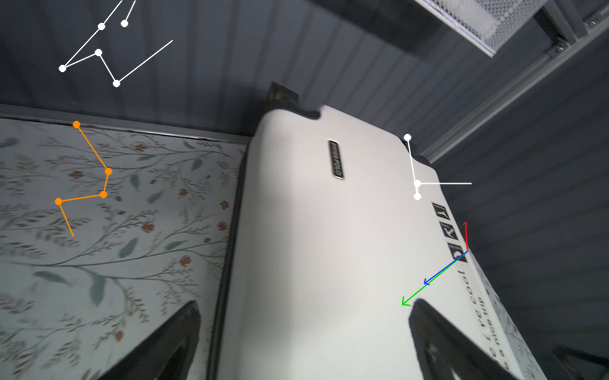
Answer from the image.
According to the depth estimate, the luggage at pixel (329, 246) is 19.3 cm from the camera.
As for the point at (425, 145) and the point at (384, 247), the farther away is the point at (425, 145).
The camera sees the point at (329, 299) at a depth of 16.9 cm.
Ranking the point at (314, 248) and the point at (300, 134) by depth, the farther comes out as the point at (300, 134).
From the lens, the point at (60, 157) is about 32.2 cm away.
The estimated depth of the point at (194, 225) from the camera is 35.6 cm.
